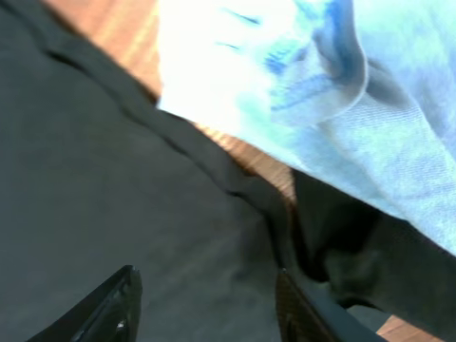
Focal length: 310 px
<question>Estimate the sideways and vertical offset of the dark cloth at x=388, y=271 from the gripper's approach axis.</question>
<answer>Right: 9 centimeters / down: 3 centimeters.</answer>
